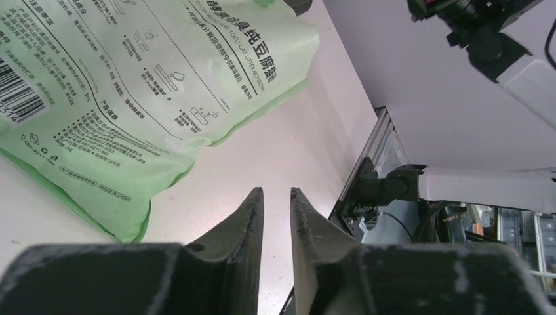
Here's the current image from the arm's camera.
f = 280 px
**How much do the fingers need to go left or right to get in line with the bag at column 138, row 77 in centimeters?**
left by 10.8

**Suppose you drive the end effector forward by 5 centimeters. Would you still come up short of the bag? (Y/N)**
Y

